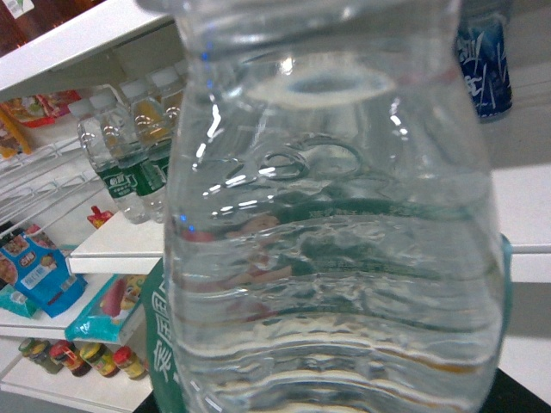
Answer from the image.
Question: Which object has the greater depth, the spot at [144, 189] or the spot at [115, 68]? Use a full sentence.
Answer: When the spot at [144, 189] and the spot at [115, 68] are compared by camera distance, the farther is the spot at [115, 68].

Question: If you measured from the camera, how much farther would the spot at [142, 255] be than the spot at [473, 14]? Use a full sentence.
Answer: Relative to the camera, the spot at [142, 255] is deeper than the spot at [473, 14] by 3.9 inches.

Question: How far away from the viewer does the spot at [506, 63] sit? Tell me briefly.
Answer: The depth of the spot at [506, 63] is 19.9 inches.

Question: What distance separates the spot at [62, 350] from the camera? Use a full sentence.
Answer: From the viewpoint of this photo, the spot at [62, 350] is 43.3 inches away.

Question: Would you say the spot at [117, 110] sits under 10 inches away from the camera?
Answer: no

Question: How far do you reckon the spot at [115, 68] is from the spot at [117, 110]? Use a full sentence.
Answer: In the real scene, the spot at [115, 68] and the spot at [117, 110] are separated by 10.5 inches, point to point.

